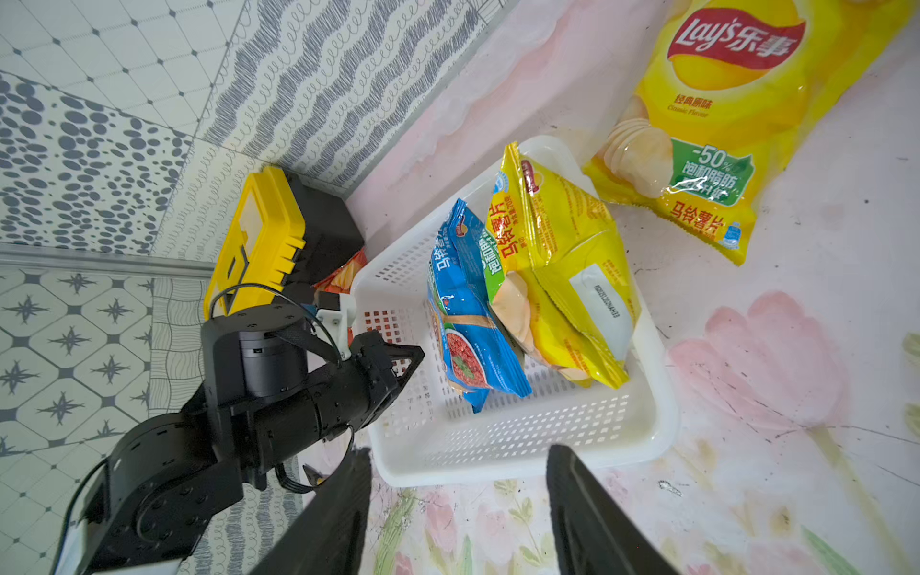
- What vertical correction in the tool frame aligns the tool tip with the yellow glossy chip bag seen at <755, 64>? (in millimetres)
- Just 115 millimeters up.
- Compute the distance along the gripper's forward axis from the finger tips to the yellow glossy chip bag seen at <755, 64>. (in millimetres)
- Close to 213 millimeters.
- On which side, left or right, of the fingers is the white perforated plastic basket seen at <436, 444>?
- Left.
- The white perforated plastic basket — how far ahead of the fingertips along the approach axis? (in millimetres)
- About 230 millimeters, forward only.
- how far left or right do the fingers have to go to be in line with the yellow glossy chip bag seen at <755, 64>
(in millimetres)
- 215 millimeters to the right, roughly.
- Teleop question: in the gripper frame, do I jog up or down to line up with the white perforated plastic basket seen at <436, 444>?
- The gripper should go down.
